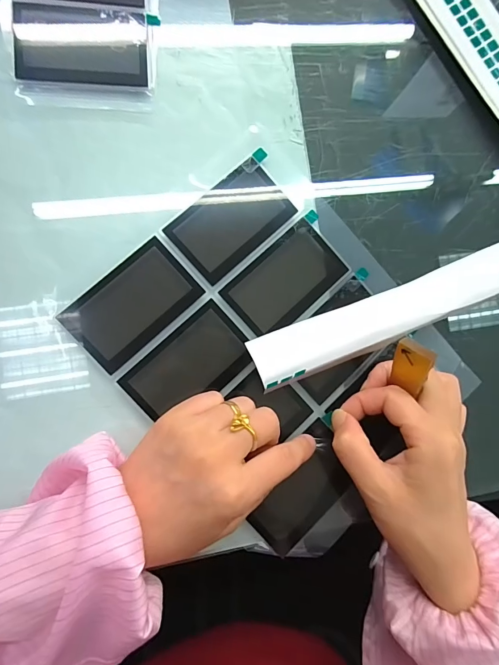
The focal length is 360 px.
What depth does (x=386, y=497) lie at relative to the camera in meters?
0.207

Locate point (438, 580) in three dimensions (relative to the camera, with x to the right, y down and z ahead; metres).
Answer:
(0.106, 0.139, 0.200)

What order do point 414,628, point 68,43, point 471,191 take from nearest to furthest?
point 414,628 → point 68,43 → point 471,191

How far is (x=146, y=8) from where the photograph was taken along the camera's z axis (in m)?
0.256

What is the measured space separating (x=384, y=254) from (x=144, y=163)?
18.8cm

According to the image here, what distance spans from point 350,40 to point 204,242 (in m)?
0.201

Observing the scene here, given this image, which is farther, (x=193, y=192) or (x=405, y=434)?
(x=193, y=192)

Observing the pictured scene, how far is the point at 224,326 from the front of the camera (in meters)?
0.249

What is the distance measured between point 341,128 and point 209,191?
4.67 inches

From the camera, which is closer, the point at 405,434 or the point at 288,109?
the point at 405,434

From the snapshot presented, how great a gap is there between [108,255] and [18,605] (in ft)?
0.648

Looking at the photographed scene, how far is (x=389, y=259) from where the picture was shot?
0.896ft

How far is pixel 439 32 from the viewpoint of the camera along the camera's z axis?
285mm

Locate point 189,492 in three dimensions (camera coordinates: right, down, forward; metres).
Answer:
(-0.031, 0.084, 0.186)

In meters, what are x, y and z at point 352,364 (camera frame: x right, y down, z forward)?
(0.077, 0.024, 0.264)

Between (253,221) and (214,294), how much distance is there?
6.1 cm

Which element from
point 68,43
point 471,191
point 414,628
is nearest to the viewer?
point 414,628

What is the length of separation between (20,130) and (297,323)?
230 mm

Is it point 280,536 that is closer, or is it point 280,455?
point 280,455

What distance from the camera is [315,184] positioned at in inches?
10.66

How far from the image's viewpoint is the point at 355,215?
272 mm

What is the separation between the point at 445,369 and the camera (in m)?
0.274

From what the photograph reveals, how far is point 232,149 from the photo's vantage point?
10.24 inches
